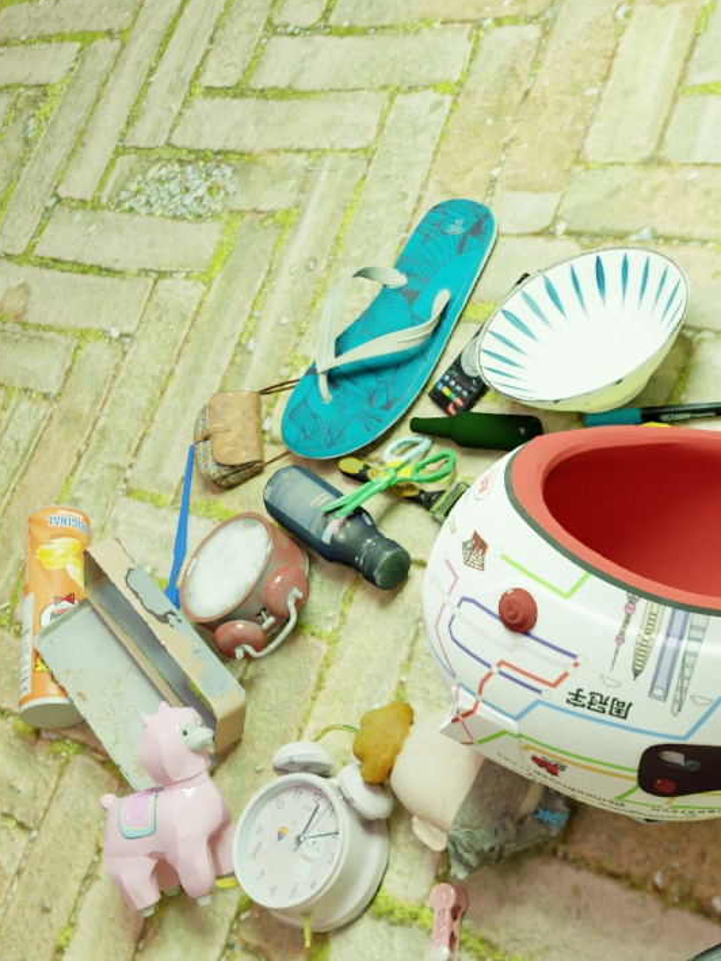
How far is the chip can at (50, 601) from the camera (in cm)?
120.4
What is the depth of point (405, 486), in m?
1.071
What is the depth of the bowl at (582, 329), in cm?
99.5
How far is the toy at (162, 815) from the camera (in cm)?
99.9
